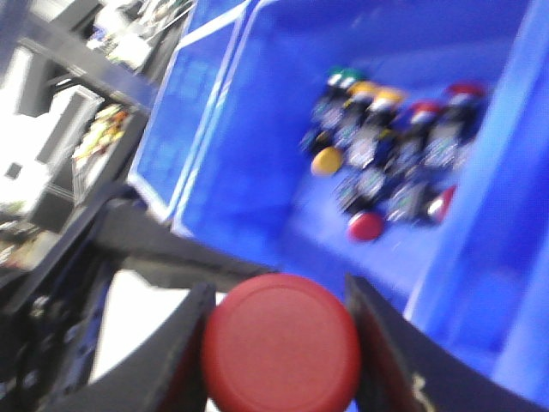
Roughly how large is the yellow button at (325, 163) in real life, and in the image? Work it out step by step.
Physical size: about 4.3 cm
Edges: (315, 174), (338, 151)
Size in pixels = sqrt((338 - 315)^2 + (174 - 151)^2) = 33 px
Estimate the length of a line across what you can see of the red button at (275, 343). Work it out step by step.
Physical size: about 3.3 cm
Edges: (203, 343), (358, 343)
Size in pixels = 358 - 203 = 155 px
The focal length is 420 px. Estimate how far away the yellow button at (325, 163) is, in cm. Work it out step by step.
Depth = focal length * physical size / size in pixels = 420 * 4.3 / 33 = 54.7 cm
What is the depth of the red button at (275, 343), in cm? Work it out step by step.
Depth = focal length * physical size / size in pixels = 420 * 3.3 / 155 = 8.9 cm
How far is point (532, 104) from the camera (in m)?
0.192
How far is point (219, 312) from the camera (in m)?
0.095
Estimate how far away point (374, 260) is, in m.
0.454
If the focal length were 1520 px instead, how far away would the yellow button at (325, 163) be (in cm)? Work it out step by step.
Depth = focal length * physical size / size in pixels = 1520 * 4.3 / 33 = 198.1 cm
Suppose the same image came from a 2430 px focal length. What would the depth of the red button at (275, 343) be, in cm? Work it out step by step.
Depth = focal length * physical size / size in pixels = 2430 * 3.3 / 155 = 51.7 cm
